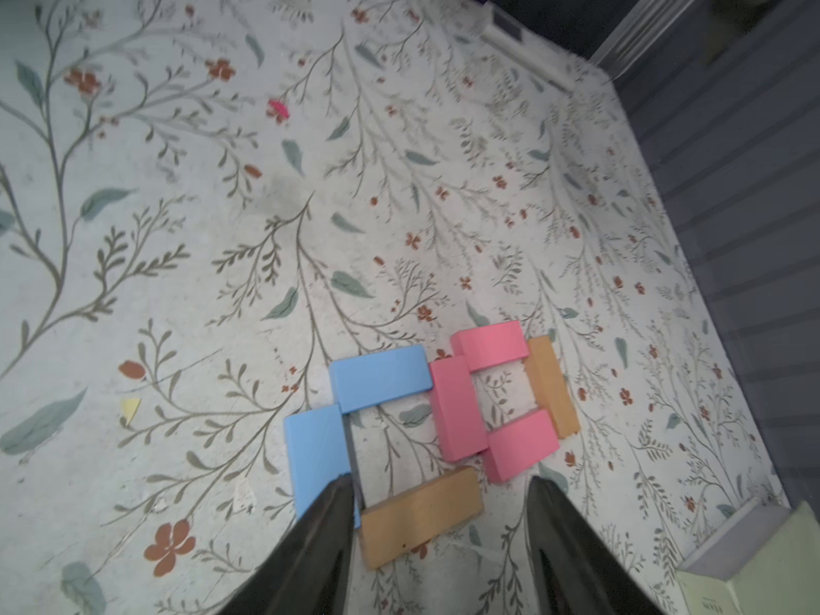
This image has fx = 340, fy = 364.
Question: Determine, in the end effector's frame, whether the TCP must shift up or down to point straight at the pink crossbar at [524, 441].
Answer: down

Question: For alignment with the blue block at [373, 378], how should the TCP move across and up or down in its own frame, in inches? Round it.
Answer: 2 in left / 2 in down

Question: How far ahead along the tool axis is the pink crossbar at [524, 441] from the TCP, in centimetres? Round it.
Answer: 12 cm

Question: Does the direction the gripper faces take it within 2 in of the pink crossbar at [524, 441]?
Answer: no

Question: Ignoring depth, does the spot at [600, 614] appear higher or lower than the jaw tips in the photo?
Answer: lower

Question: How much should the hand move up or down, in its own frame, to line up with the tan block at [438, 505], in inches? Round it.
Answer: 4 in down

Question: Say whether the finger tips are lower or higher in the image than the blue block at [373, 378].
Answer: lower

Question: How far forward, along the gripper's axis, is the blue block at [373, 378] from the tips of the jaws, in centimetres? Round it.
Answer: 11 cm

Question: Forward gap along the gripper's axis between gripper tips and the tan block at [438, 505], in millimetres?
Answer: 71 mm

